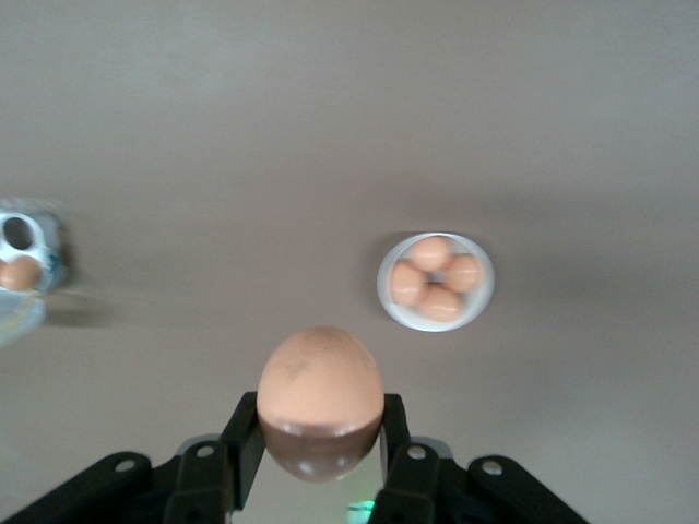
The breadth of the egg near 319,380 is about 43 mm.
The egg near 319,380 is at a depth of 140 mm.
